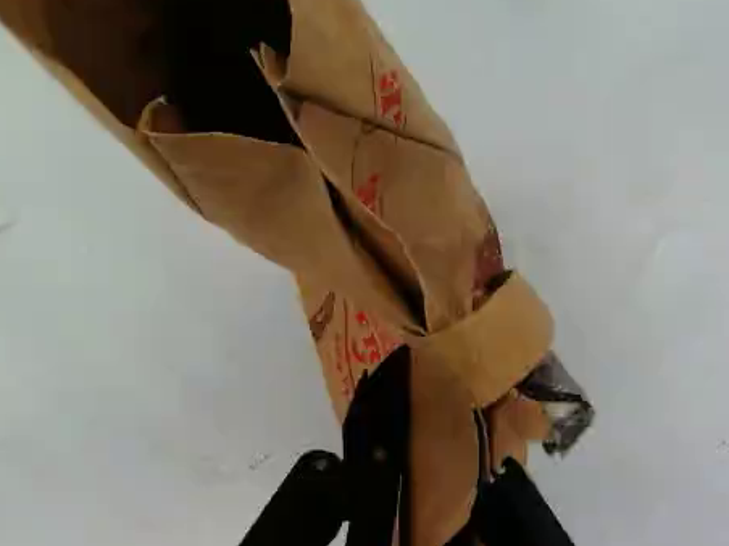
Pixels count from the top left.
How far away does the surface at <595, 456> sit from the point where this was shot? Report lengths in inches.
15.0 in

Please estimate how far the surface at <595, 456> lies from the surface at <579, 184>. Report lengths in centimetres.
29.3 cm

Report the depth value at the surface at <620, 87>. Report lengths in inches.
14.1 in

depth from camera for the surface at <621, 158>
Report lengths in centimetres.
36.2 cm

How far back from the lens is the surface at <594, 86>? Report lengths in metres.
0.362 m

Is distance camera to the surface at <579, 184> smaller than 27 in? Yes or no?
Yes

